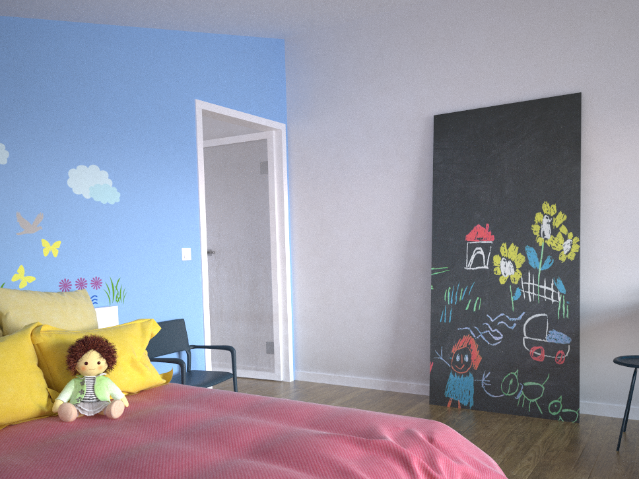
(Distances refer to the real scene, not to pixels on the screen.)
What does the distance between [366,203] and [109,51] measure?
2.06 m

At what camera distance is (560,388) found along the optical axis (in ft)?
11.6

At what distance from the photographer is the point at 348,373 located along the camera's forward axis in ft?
15.0

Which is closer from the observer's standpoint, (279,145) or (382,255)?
(382,255)

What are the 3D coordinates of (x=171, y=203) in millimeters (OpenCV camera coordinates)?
(-950, -230, 3780)

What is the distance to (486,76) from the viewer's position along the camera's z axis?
4013 mm

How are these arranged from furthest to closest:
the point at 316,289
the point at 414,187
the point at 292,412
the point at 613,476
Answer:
the point at 316,289 → the point at 414,187 → the point at 613,476 → the point at 292,412

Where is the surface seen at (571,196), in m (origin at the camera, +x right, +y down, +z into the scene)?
(1.55, -0.26, 3.63)

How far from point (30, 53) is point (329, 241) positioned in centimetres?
247

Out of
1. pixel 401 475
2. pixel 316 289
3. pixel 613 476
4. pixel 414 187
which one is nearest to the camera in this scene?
pixel 401 475

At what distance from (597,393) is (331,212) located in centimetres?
229

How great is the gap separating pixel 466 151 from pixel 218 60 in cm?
185

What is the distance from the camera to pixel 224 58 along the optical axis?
168 inches

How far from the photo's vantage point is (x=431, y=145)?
4.23 meters

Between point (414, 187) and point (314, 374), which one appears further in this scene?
point (314, 374)

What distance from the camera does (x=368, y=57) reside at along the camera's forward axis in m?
4.50

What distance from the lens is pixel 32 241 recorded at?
2.97m

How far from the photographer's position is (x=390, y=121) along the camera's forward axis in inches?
173

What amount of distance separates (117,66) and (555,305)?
3.00 meters

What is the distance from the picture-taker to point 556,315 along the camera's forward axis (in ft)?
11.8

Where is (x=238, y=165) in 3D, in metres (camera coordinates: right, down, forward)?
(-0.69, -0.62, 5.01)

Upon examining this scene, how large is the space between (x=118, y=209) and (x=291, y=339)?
1961 mm

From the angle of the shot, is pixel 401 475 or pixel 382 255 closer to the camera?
pixel 401 475
